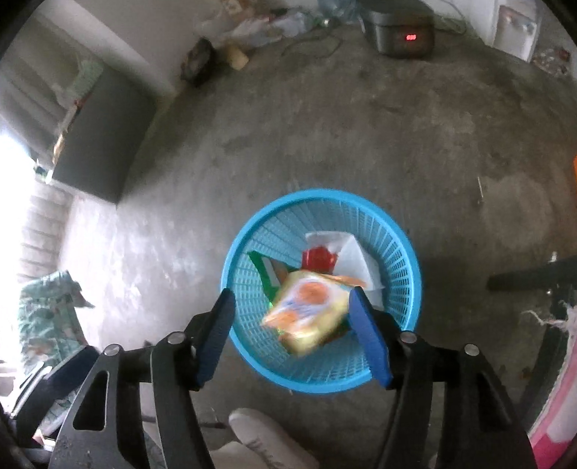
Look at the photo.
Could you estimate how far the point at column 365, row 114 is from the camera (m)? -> Looks like 0.543m.
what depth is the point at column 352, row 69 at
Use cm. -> About 59.6cm.
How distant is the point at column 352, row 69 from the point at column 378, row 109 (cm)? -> About 21.6cm apart.
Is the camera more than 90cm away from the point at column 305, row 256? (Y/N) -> N
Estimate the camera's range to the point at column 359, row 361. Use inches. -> Estimated at 10.0in.
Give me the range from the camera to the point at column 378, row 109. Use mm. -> Approximately 533mm.
